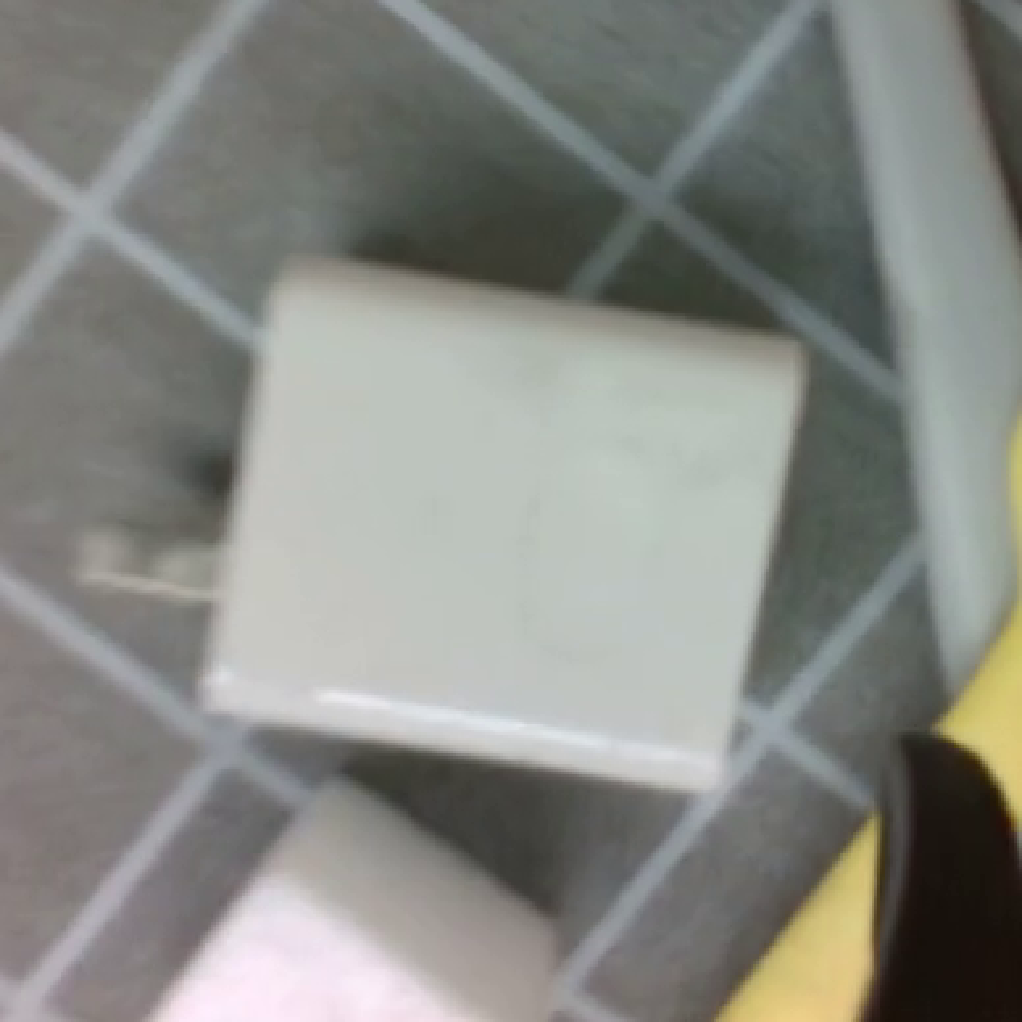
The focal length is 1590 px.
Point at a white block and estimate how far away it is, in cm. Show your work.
Pixel: (507, 509)
Endpoints: (240, 481), (764, 570)
Span in pixels = √((764 − 240)² + (570 − 481)²) = 532 px
Real span ≈ 5.4 cm
Depth = focal length × real span ÷ span in pixels = 1590 × 5.4 ÷ 532 = 16.1 cm
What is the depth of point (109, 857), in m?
0.196
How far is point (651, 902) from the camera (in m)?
0.198
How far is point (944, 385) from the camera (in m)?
0.184
